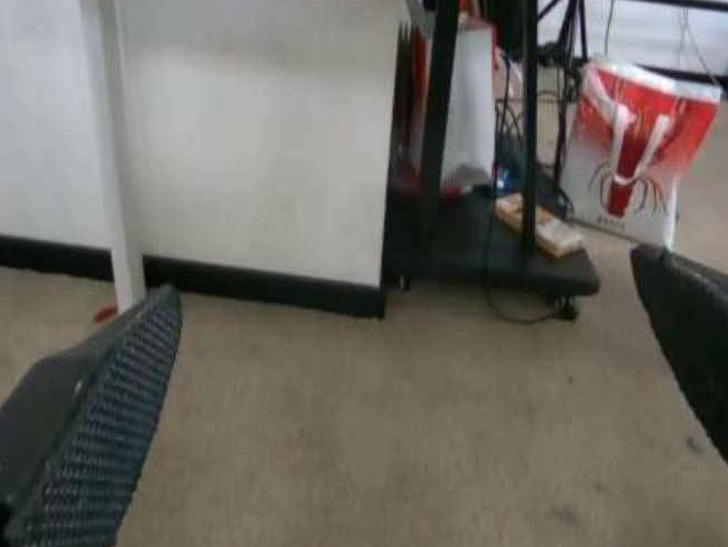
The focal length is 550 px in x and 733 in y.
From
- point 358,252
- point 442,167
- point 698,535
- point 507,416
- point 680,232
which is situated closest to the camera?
point 698,535

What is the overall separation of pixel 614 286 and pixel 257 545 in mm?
854

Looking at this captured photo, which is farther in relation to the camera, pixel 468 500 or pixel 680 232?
pixel 680 232

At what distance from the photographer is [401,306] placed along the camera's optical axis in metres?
1.012

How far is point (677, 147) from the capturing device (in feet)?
3.937

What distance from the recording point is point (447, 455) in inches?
30.04

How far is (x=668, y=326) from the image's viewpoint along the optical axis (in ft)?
0.340

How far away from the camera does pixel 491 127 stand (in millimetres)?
1086

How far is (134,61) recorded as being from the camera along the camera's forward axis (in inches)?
32.84

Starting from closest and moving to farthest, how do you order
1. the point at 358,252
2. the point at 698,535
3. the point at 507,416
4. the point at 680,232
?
the point at 698,535, the point at 507,416, the point at 358,252, the point at 680,232

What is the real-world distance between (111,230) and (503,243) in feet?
2.304

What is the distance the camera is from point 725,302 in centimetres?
8.8

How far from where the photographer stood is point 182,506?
66.2 centimetres

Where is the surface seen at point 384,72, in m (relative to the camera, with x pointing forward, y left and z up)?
(0.826, -0.033, 0.229)

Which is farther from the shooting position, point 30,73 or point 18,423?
point 30,73

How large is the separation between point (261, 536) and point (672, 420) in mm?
642

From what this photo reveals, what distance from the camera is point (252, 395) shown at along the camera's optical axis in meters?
0.810

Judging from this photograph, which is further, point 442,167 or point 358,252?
point 442,167

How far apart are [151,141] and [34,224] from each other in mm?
266

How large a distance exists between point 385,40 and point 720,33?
2.566m

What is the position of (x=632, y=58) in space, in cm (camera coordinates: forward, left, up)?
(270.9, -134.9, 80.7)

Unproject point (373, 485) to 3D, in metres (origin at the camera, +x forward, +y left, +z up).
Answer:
(0.711, -0.013, -0.205)

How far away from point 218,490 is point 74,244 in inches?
19.71
